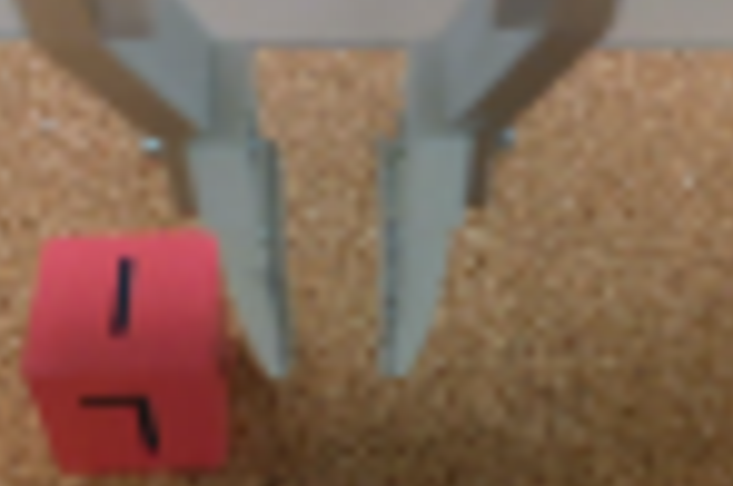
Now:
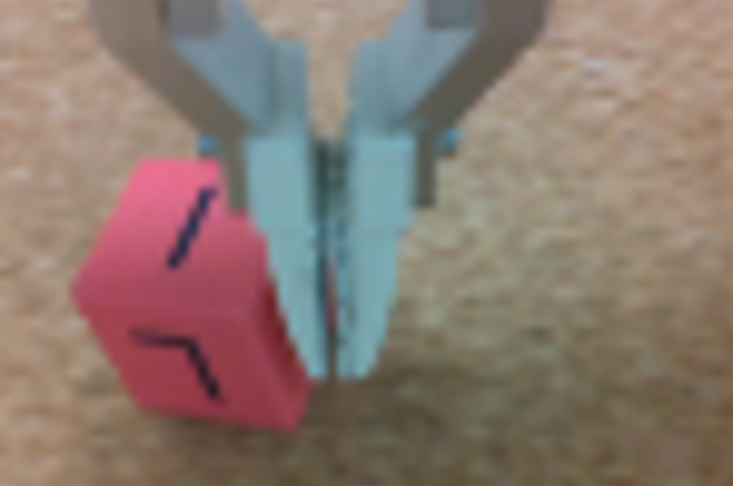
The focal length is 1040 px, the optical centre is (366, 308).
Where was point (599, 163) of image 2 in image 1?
[42, 208]
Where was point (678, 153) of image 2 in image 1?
[111, 195]
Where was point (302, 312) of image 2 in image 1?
moved
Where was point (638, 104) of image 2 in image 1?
[81, 155]
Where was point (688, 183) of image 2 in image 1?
[117, 219]
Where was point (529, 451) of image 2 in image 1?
out of view
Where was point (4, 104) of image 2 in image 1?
out of view
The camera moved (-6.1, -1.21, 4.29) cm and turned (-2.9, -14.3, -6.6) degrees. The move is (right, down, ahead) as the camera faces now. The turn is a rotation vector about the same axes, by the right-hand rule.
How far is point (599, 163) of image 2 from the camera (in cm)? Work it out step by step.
Same point in image 1: (42, 208)
Lens distortion: small
Without the rotation = (42, 208) rotated by (2.9, 14.3, 6.6) degrees = (326, 139)
Shift in x = 326 - 599 = -273 px
Pixels from centre = 326 - 366 = -40 px
Depth = (focal length · move right - pixels from centre · move ahead) / shift = (1040 · (-6.1) - (-40) · 4.29) / (-273) = (-6344 - (-171.6)) / (-273) = -6172.4 / (-273) = 22.6 cm
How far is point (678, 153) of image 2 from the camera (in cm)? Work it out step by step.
Same point in image 1: (111, 195)
Lens distortion: small
Without the rotation = (111, 195) rotated by (2.9, 14.3, 6.6) degrees = (391, 132)
Shift in x = 391 - 678 = -287 px
Pixels from centre = 391 - 366 = 25 px
Depth = (focal length · move right - pixels from centre · move ahead) / shift = (1040 · (-6.1) - 25 · 4.29) / (-287) = (-6344 - 107.25) / (-287) = -6451.25 / (-287) = 22.5 cm
